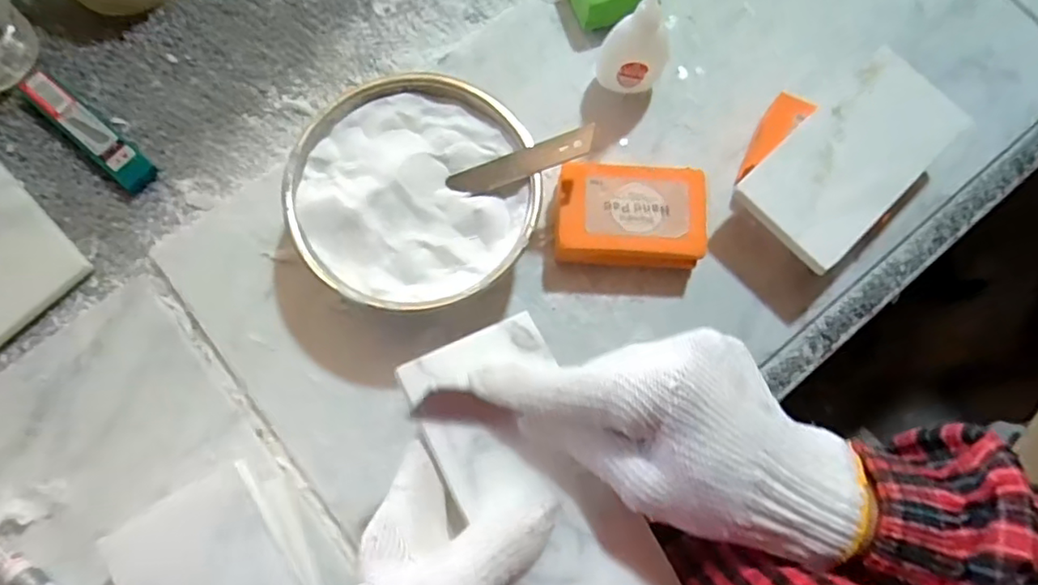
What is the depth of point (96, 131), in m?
0.416
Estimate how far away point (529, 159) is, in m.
0.370
